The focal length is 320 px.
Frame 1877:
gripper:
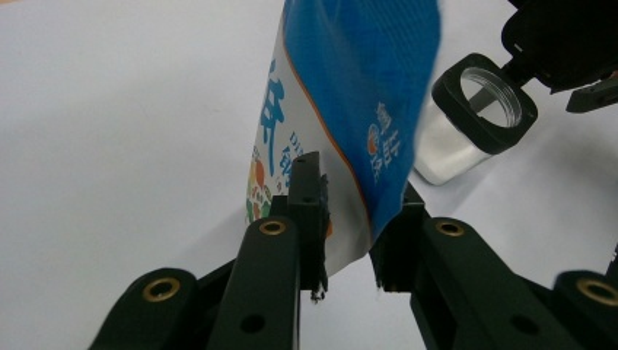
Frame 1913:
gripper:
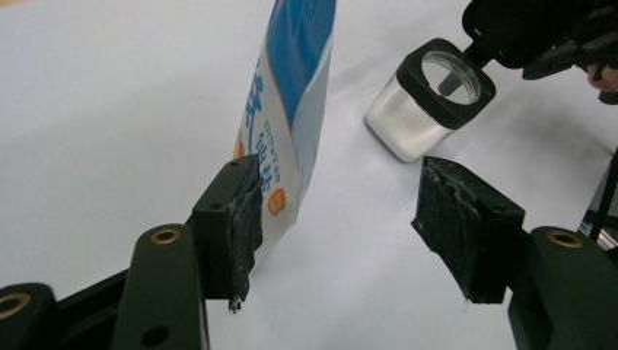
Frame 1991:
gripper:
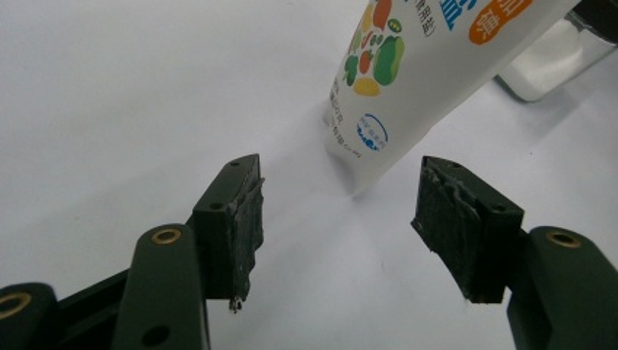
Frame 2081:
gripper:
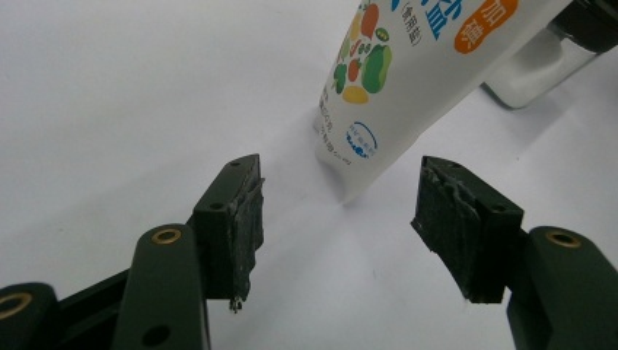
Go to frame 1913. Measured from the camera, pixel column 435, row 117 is 25 centimetres away.
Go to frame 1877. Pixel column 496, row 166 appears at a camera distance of 33 centimetres.
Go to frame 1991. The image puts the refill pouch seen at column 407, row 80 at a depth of 12 centimetres.
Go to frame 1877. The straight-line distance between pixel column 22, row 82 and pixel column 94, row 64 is 5 centimetres.
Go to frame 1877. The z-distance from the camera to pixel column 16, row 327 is 16 centimetres.
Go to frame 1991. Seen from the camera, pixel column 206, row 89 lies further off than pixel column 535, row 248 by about 12 centimetres.
